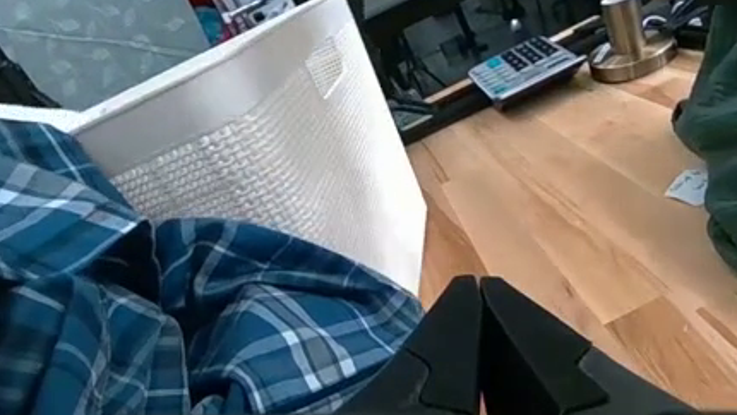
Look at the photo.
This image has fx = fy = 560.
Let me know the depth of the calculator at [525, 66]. The calculator at [525, 66] is at a depth of 27.5 inches.
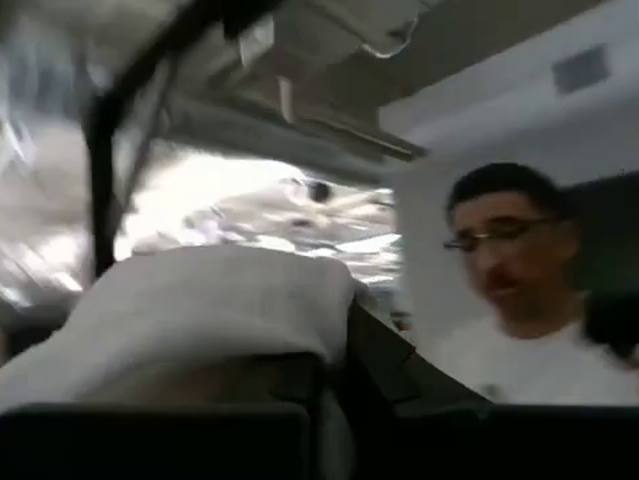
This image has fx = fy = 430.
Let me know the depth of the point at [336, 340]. The point at [336, 340] is at a depth of 3.3 inches.
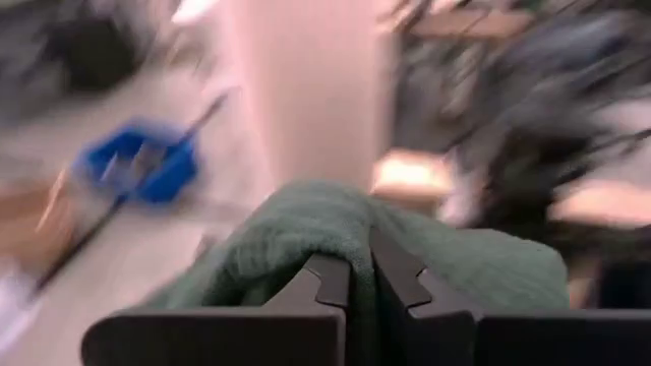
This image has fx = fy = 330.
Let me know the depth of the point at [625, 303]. The point at [625, 303] is at a depth of 11.4 inches.
